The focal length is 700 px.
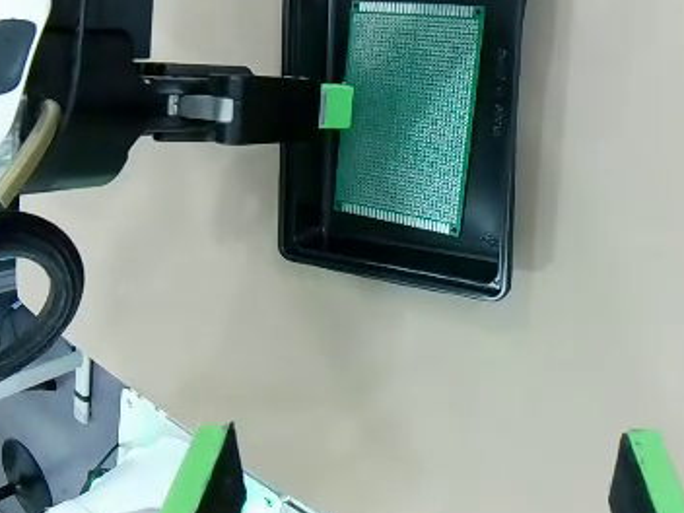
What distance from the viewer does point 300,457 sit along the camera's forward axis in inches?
18.02

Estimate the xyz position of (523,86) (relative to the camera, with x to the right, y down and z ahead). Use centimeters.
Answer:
(8.9, -8.4, 32.8)

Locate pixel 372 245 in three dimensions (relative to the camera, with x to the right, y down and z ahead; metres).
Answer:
(0.017, -0.006, 0.388)

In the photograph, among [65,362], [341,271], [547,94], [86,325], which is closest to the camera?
[547,94]

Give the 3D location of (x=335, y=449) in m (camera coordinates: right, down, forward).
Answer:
(-0.006, 0.125, 0.439)

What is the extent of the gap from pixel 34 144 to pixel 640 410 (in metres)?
0.300

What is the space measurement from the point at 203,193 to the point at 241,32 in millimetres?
110

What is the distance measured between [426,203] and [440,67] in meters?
0.073

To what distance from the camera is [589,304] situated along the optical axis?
1.085ft

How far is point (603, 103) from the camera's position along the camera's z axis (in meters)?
0.308

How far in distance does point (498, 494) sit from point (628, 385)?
0.105 metres

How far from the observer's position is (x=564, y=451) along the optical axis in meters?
0.351

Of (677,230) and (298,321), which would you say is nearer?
(677,230)

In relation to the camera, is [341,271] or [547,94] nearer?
[547,94]

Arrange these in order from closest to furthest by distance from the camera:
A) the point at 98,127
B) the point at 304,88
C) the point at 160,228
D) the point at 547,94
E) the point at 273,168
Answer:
the point at 98,127, the point at 304,88, the point at 547,94, the point at 273,168, the point at 160,228

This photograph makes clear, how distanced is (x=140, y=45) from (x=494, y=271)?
19.9cm

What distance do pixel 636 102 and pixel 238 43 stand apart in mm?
245

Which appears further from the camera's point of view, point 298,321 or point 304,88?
point 298,321

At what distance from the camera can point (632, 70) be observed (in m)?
0.298

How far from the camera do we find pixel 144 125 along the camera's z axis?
0.268 meters

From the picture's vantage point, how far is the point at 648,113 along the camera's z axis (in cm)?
29.7

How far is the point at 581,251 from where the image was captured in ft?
1.076

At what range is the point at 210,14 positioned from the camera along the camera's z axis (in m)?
0.430
